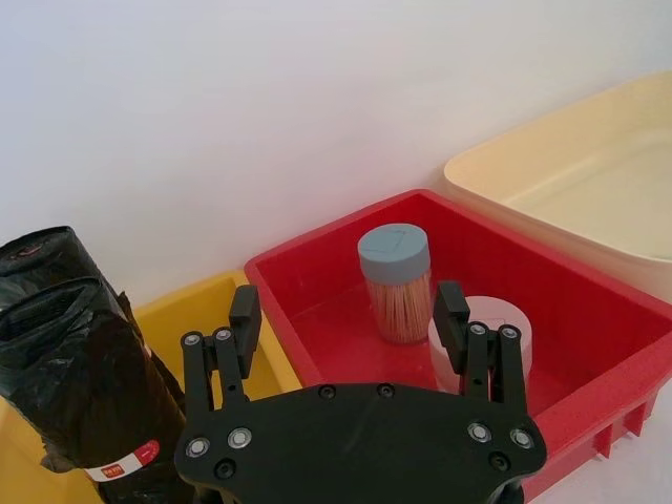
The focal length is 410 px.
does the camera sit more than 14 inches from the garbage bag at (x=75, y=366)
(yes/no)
no
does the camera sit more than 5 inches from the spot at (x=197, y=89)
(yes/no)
yes
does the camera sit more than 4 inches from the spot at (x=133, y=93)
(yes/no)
yes
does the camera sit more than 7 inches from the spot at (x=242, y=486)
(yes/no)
no
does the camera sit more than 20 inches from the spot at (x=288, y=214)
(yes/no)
no
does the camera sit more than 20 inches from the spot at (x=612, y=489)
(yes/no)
no
